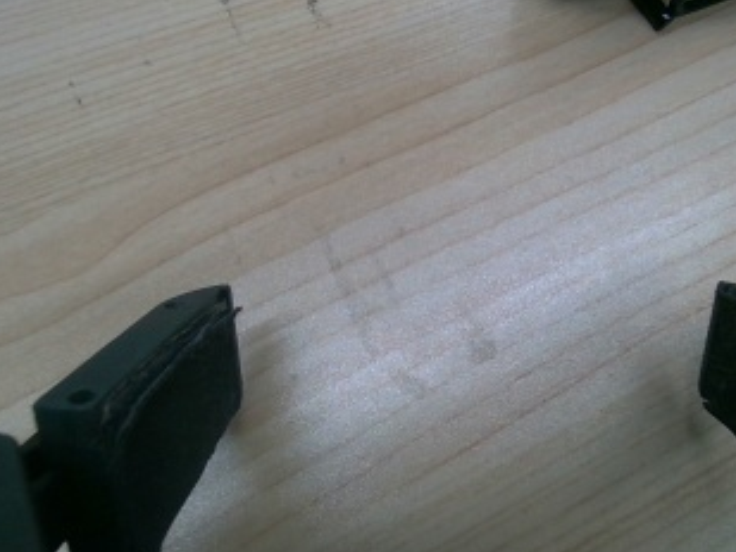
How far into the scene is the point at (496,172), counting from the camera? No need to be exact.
approximately 0.12 metres

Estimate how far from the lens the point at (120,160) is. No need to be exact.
approximately 0.13 metres

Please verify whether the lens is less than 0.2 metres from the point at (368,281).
yes

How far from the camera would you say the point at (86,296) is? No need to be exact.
approximately 0.12 metres

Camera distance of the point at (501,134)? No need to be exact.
approximately 0.12 metres

